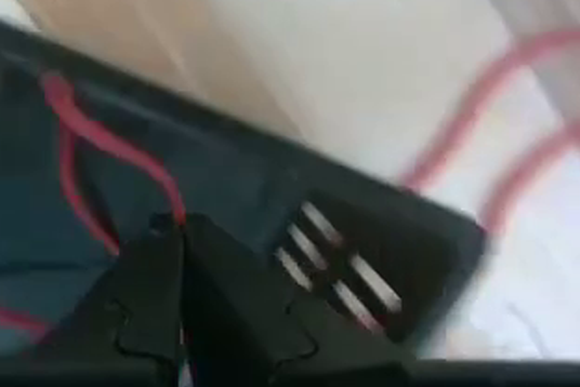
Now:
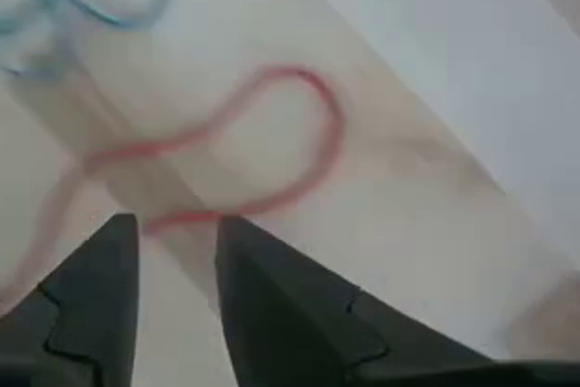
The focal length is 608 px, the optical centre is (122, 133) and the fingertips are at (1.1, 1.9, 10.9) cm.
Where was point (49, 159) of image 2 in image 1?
[479, 34]
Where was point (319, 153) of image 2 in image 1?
out of view
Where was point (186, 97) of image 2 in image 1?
out of view
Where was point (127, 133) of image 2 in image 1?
out of view
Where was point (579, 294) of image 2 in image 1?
out of view
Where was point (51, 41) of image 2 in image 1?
out of view
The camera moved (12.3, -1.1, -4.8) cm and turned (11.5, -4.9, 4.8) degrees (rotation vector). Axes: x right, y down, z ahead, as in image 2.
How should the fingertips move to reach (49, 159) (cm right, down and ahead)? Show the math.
In image 1: (479, 34)
Lens distortion: small
With the camera's turn undone = (479, 34) rotated by (-11.5, 4.9, -4.8) degrees = (541, 122)
Shift in x = 541 − 49 = 492 px
Pixels from centre = 541 − 122 = 419 px
Depth = (focal length × move right − pixels from centre × move ahead) ÷ shift = (608 × 12.3 − 419 × (-4.8)) ÷ 492 = (7478.4 − (-2011.2)) ÷ 492 = 9489.6 ÷ 492 = 19.3 cm
Right of the camera = (x − centre x) × depth ÷ focal length = (49 − 122) × 19.3 ÷ 608 = -2.3 cm
Down from the camera = (y − centre y) × depth ÷ focal length = (159 − 133) × 19.3 ÷ 608 = 0.8 cm
Offset = (right, down, depth) − fingertips = (-2.3, 0.8, 19.3) − (1.1, 1.9, 10.9) = (-3.4, -1.1, 8.4) cm
Is that point where the fingertips would close? no
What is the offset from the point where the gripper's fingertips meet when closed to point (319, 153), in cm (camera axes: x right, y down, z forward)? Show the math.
In image 1: out of view, so can't triangulate
Depth by eye ≈ 18.3 cm
Right of the camera = (x − centre x) × depth ÷ focal length = (319 − 122) × 18.3 ÷ 608 = 5.9 cm
Down from the camera = (y − centre y) × depth ÷ focal length = (153 − 133) × 18.3 ÷ 608 = 0.6 cm
Offset = (right, down, depth) − fingertips = (5.9, 0.6, 18.3) − (1.1, 1.9, 10.9) = (4.8, -1.3, 7.4) cm
Is that point where the fingertips would close? no
